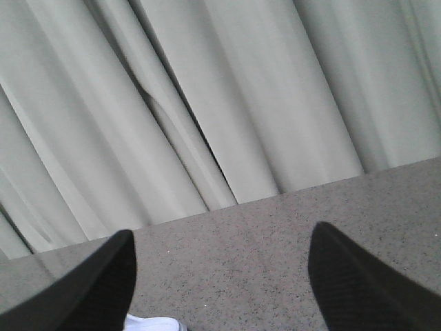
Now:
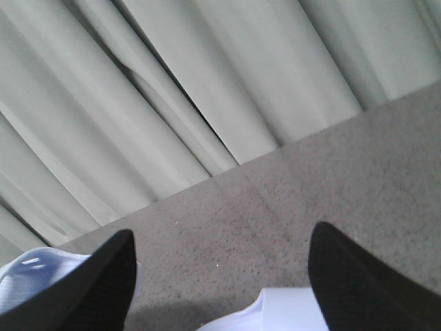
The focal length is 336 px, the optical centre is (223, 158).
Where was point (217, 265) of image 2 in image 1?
[205, 304]
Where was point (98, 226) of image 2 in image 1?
[86, 240]
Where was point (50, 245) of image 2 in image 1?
[33, 251]
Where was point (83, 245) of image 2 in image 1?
[66, 257]
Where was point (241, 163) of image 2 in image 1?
[240, 203]
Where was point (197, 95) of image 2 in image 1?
[209, 131]
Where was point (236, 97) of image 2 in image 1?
[245, 140]
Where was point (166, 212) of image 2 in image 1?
[158, 238]
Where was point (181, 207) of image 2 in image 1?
[174, 237]
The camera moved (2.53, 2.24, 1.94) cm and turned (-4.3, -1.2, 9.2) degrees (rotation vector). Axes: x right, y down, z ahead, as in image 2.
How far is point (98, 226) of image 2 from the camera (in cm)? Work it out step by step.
Match in image 1: (86, 240)
Lens distortion: small
Corrected for the turn = (86, 240) rotated by (4.3, 1.2, -9.2) degrees = (109, 233)
Parallax in x = 109 - 98 = 11 px
Pixels from centre = 109 - 223 = -114 px
Depth = (focal length × move right - pixels from centre × move ahead) / parallax = (336 × 2.53 - (-114) × 1.94) / 11 = (850.08 - (-221.16)) / 11 = 1071.24 / 11 = 97.4 cm
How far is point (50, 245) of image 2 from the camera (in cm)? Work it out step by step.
Match in image 1: (33, 251)
Lens distortion: small
Corrected for the turn = (33, 251) rotated by (4.3, 1.2, -9.2) degrees = (61, 251)
Parallax in x = 61 - 50 = 11 px
Pixels from centre = 61 - 223 = -162 px
Depth = (focal length × move right - pixels from centre × move ahead) / parallax = (336 × 2.53 - (-162) × 1.94) / 11 = (850.08 - (-314.28)) / 11 = 1164.36 / 11 = 105.9 cm
